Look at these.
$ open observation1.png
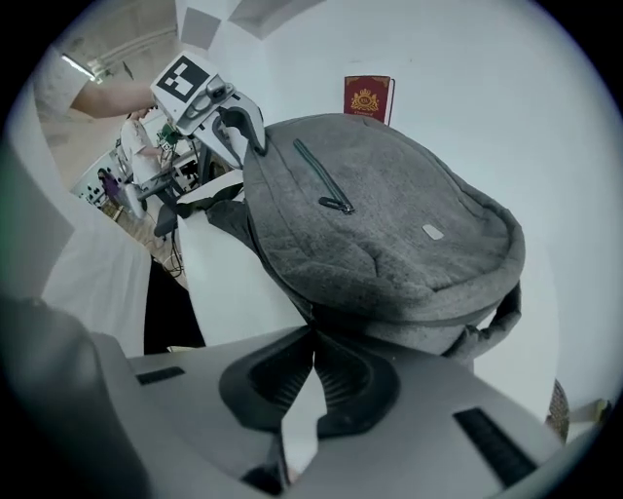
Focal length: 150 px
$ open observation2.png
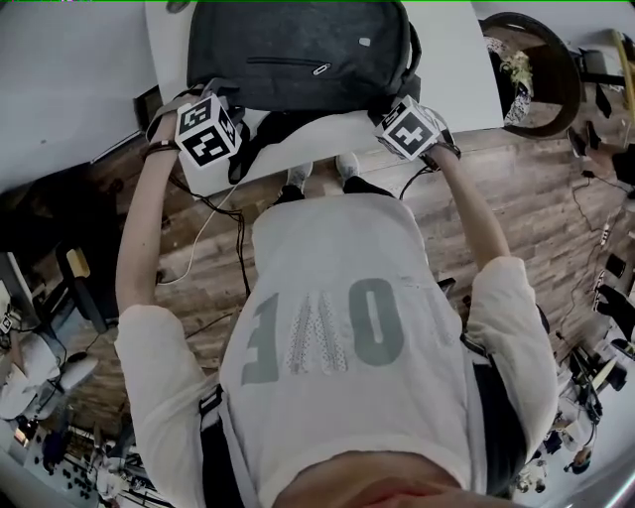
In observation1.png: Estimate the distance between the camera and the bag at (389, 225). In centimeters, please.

About 14.3 cm.

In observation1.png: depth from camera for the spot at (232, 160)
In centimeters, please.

About 19.6 cm.

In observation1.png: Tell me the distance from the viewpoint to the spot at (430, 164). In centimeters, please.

About 17.0 cm.

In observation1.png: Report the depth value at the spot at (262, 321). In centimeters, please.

About 11.7 cm.

